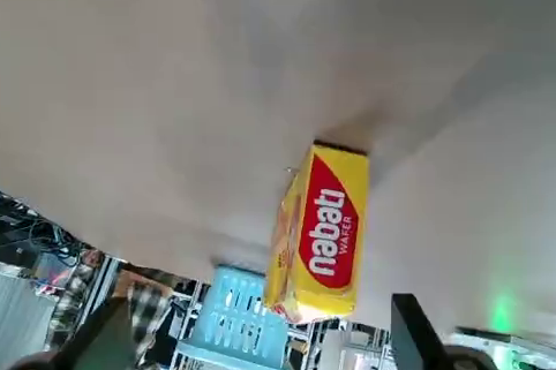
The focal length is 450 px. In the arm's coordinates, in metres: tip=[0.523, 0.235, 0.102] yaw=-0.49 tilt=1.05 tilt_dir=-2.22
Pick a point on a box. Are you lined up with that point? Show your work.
Box: pixel (323, 234)
Going straight down, the gripper lands at: (329, 59)
Error right in the image ~ 0.016 m
Error up in the image ~ -0.082 m
Image right, in the arm's axes = (cos(yaw), sin(yaw)) = (cos(-0.49), sin(-0.49)) = (0.882, -0.471)
Image up, in the arm's axes = (-sin(yaw), cos(yaw)) = (0.471, 0.882)
Move = error right * image right + error up * image up = 0.016 * (0.882, -0.471) + (-0.082) * (0.471, 0.882) = (-0.025, -0.080) m
Target = tip + move = (0.523, 0.235) + (-0.025, -0.080) = (0.498, 0.155) m
Length of the move = sqrt((-0.025)**2 + (-0.080)**2) = 0.084 m
Lined up (within 0.02 m)? 0.084 >= 0.02, so no
